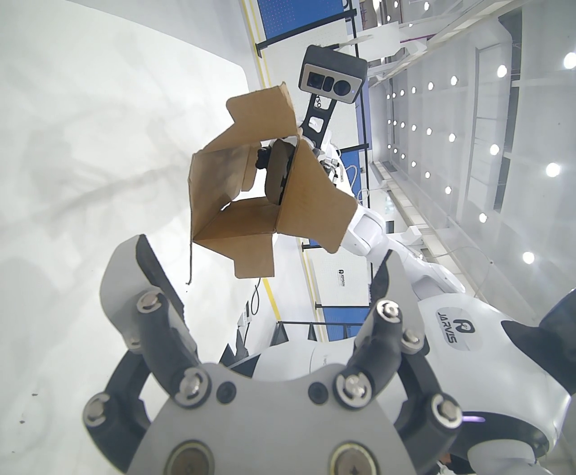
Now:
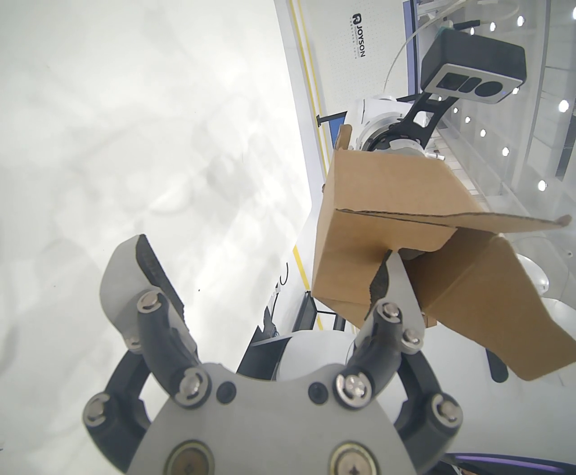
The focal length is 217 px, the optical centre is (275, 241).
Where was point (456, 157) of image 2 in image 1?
[407, 195]
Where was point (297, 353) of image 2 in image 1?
[268, 363]
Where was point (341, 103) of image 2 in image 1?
hidden
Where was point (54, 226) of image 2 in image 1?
[96, 228]
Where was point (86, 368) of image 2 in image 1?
[104, 336]
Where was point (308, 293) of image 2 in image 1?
[279, 323]
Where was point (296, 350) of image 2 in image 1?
[267, 361]
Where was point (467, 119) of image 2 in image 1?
[413, 164]
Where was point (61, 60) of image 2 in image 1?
[107, 120]
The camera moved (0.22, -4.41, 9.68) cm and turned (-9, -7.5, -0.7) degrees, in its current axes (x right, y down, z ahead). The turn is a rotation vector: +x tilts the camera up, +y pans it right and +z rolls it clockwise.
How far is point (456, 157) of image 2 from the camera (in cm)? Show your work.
Same point in image 1: (407, 195)
Lens distortion: too large to triangulate
Depth ≈ 502.4 cm
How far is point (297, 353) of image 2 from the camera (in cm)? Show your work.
Same point in image 1: (268, 363)
Lens distortion: small
With the camera's turn undone = (268, 363) rotated by (9, 7.5, 0.7) degrees = (295, 322)
Shift in y = 322 - 353 = -31 px
Pixels from centre = 322 - 241 = 81 px
Depth = (focal length × move down - pixels from centre × move ahead) / shift = (217 × (-4.41) - 81 × 9.68) / (-31) = (-956.97 - 784.08) / (-31) = -1741.05 / (-31) = 56.2 cm
